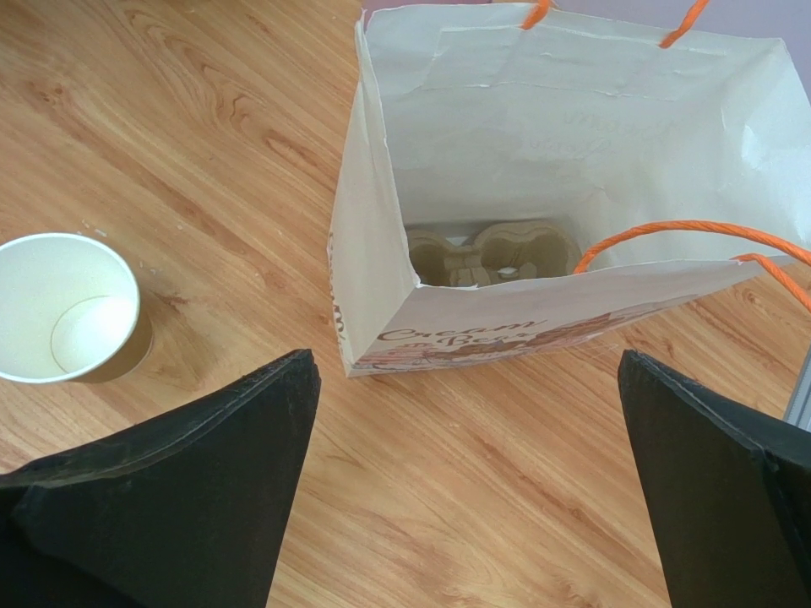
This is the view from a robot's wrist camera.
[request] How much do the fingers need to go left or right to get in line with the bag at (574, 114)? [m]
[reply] 0.059 to the right
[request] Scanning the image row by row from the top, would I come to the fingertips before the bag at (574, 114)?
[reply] no
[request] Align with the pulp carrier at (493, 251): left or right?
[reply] right
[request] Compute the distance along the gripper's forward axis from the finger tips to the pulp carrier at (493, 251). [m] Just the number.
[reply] 0.249
